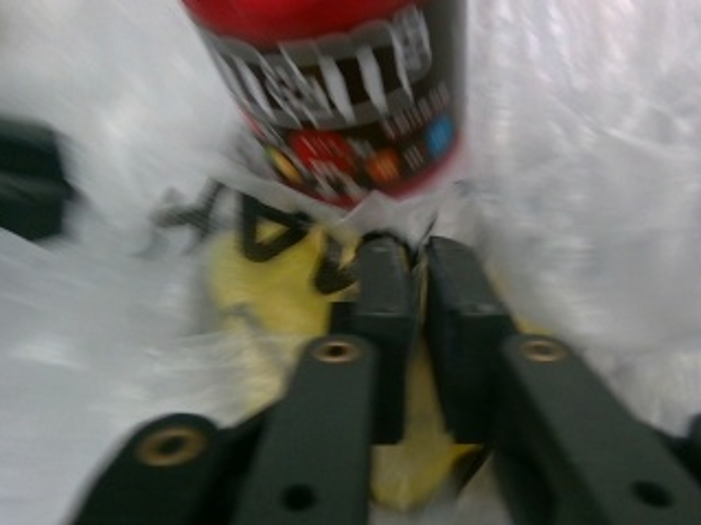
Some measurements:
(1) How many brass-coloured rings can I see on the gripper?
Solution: Three
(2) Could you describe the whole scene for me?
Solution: A dark gripper reaches in from the bottom of a blurry close-up, its jaws over something yellow with black markings. Above it is a red and dark brown container with white lettering, and crinkled, see-through plastic fills much of the background. A dark object is partly visible at the left edge.
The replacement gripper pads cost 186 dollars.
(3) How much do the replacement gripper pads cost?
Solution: 186 dollars
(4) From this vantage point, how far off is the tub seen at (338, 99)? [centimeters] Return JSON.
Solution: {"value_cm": 10.2}
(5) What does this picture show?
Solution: It shows a dark gripper over a yellow item with black markings, near a red and brown container amid crinkled clear plastic.
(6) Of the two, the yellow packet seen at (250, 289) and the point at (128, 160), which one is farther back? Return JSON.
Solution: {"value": "point at (128, 160)"}
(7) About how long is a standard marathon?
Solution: About 42.2 kilometres
